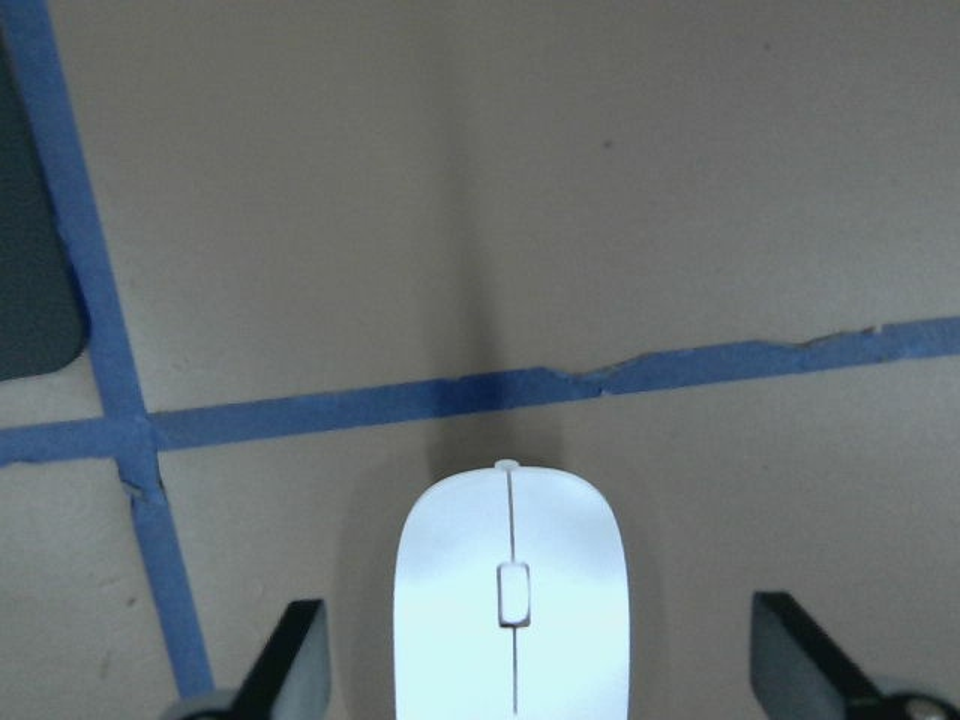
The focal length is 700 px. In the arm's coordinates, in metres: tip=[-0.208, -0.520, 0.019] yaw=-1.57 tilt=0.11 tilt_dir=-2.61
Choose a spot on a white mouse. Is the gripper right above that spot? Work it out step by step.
White mouse: pixel (512, 599)
Where the gripper would land: (532, 601)
Offset right in the image ≈ -0.005 m
Offset up in the image ≈ 0.001 m
Image right, in the arm's axes = (cos(yaw), sin(yaw)) = (cos(-1.57), sin(-1.57)) = (0.001, -1.000)
Image up, in the arm's axes = (-sin(yaw), cos(yaw)) = (1.000, 0.001)
Move = offset right × image right + offset up × image up = -0.005 × (0.001, -1.000) + 0.001 × (1.000, 0.001) = (0.001, 0.005) m
New position = tip + move = (-0.208, -0.520) + (0.001, 0.005) = (-0.207, -0.515) m
Length of the move = √(0.001² + 0.005²) = 0.005 m
Lined up (within 0.02 m)? 0.005 < 0.02, so yes
